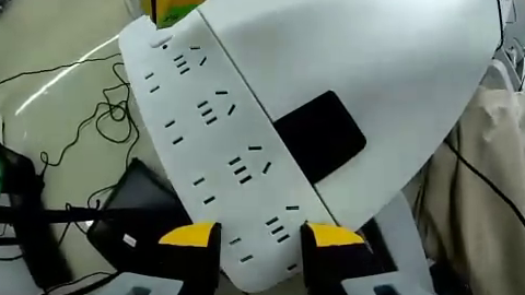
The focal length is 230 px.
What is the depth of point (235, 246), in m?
0.119
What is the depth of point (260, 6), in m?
0.192
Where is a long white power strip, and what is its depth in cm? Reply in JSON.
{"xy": [235, 177], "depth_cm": 13.1}
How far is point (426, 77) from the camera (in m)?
0.182
